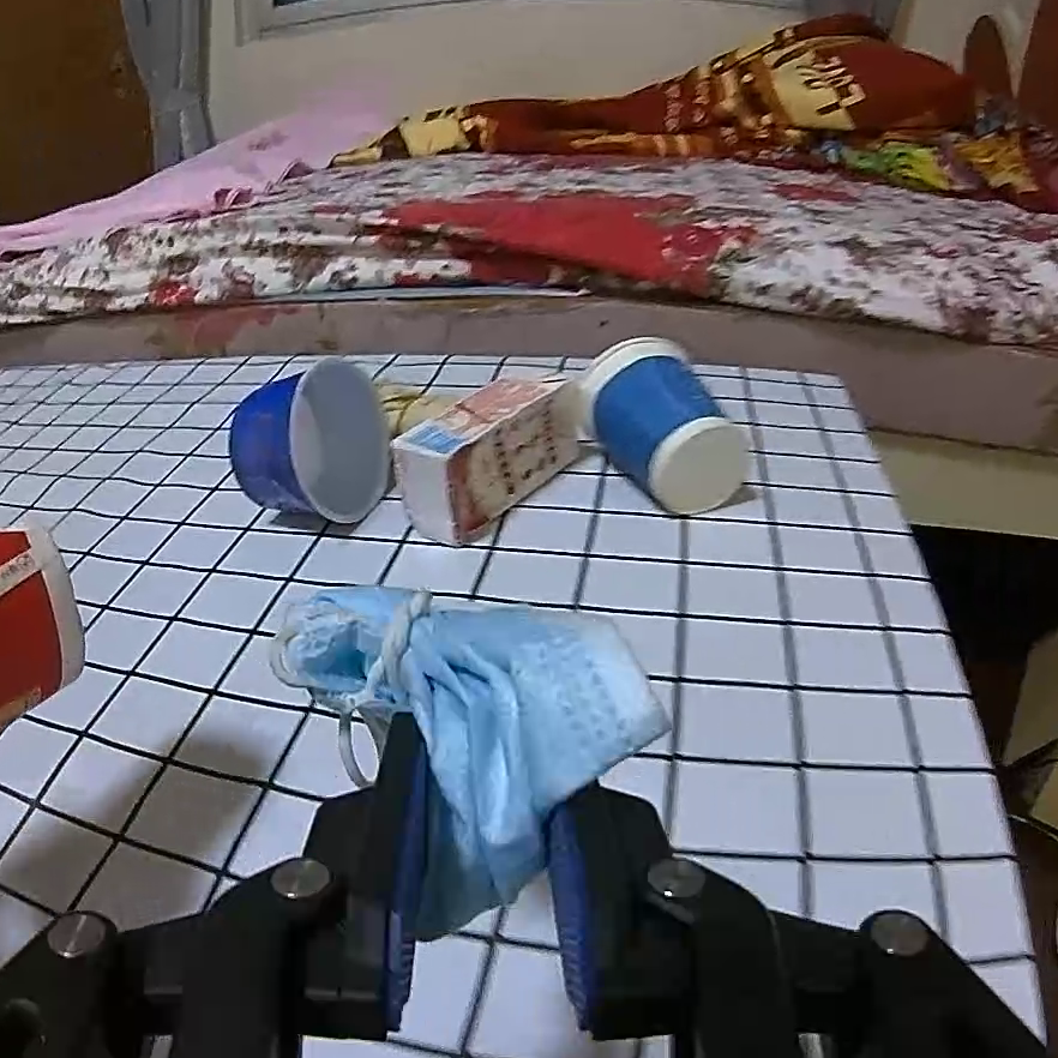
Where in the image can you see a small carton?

490,460

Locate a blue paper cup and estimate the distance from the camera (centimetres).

663,424, 34 cm

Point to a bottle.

I don't see any bottle in this image.

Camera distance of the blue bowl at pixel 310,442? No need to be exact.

34 cm from the camera.

